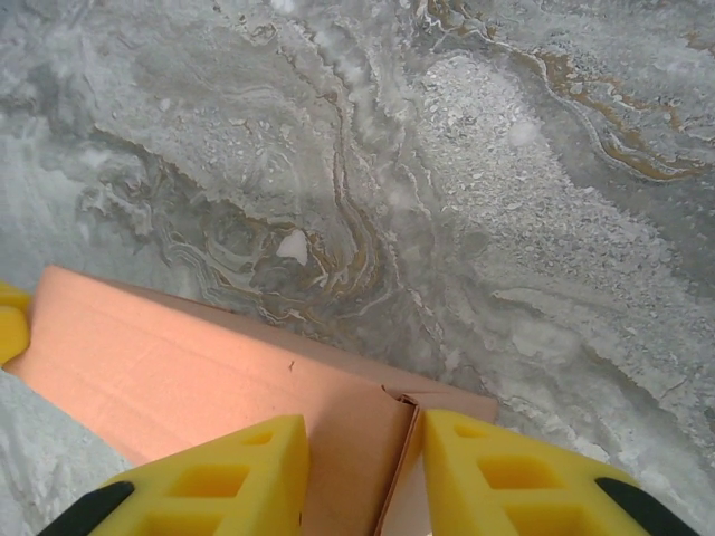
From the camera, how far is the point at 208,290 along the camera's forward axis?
0.855ft

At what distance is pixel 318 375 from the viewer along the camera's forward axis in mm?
98

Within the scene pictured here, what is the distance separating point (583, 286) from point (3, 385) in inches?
16.04

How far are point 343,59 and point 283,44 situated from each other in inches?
2.10

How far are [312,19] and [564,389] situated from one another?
0.841 ft

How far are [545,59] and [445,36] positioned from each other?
0.182 feet

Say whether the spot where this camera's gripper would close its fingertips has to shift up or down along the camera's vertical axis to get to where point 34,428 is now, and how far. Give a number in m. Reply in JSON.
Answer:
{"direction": "down", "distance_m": 0.078}

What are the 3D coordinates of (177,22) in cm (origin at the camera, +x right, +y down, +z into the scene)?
(-14.5, -19.6, 34.5)

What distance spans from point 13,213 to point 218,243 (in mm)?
264

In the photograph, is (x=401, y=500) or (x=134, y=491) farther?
(x=401, y=500)

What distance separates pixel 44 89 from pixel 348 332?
16.69 inches

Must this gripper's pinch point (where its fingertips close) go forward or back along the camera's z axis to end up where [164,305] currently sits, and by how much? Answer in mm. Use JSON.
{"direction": "forward", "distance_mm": 35}

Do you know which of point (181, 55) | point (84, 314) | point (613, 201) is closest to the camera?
point (84, 314)

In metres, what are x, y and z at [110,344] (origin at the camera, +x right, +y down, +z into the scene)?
(-0.076, 0.023, 0.133)

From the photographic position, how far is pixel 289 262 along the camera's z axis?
0.781ft

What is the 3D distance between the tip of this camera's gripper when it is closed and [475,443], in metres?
0.027

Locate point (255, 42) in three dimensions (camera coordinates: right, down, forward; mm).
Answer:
(-71, -154, 295)

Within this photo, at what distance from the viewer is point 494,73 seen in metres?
0.209

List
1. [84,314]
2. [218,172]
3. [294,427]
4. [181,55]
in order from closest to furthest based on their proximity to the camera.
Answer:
1. [294,427]
2. [84,314]
3. [218,172]
4. [181,55]

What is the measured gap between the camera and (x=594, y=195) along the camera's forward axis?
0.176 m

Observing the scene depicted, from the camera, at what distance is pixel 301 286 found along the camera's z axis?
0.758 feet

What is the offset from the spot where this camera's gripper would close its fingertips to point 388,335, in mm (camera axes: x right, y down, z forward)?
(12, -4, 109)

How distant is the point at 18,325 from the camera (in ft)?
0.495

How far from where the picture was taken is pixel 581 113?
0.186 meters

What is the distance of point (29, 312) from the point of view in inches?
6.32

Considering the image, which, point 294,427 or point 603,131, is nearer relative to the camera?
point 294,427

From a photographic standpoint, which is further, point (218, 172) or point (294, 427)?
point (218, 172)
